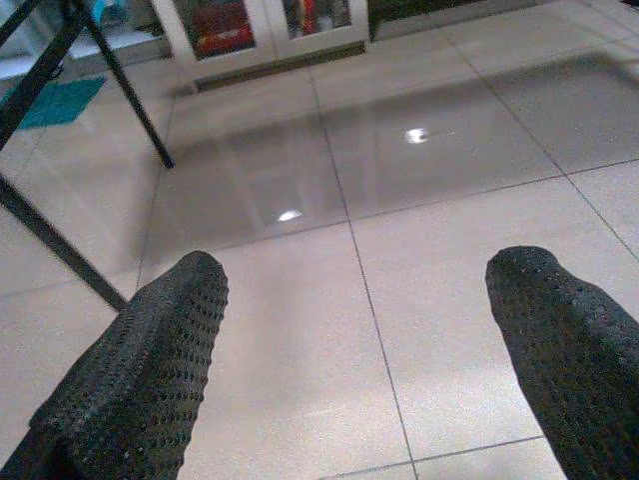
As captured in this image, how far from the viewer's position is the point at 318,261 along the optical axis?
94.5 centimetres

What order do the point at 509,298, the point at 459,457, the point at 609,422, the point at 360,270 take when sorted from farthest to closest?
the point at 360,270
the point at 459,457
the point at 509,298
the point at 609,422

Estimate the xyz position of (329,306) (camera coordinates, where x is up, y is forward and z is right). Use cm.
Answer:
(-14.4, 86.9, 2.1)

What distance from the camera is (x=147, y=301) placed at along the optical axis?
0.233 feet

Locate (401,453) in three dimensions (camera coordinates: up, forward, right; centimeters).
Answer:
(-35.8, 67.7, 13.6)

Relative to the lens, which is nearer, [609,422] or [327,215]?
[609,422]

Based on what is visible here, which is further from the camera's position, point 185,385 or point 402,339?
point 402,339

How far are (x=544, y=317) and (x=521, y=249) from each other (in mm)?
21

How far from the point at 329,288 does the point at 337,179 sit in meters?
0.338

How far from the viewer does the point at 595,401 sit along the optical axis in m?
0.062

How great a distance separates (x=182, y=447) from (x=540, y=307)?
0.233 feet

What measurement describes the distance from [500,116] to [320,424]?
94.8 cm

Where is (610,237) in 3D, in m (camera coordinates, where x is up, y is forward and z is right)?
(0.002, 0.853, 0.612)

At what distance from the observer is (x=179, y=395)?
0.229 feet

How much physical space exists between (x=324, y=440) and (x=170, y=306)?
72.3 centimetres

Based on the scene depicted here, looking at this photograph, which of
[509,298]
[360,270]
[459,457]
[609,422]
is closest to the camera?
[609,422]

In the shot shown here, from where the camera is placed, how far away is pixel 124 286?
3.243ft

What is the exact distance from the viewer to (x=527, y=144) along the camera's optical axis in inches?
41.86

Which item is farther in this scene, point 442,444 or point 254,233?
point 254,233

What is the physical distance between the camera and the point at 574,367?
0.216 feet

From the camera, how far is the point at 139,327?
0.065 m

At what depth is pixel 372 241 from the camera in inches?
37.54

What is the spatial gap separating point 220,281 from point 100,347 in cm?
3.9
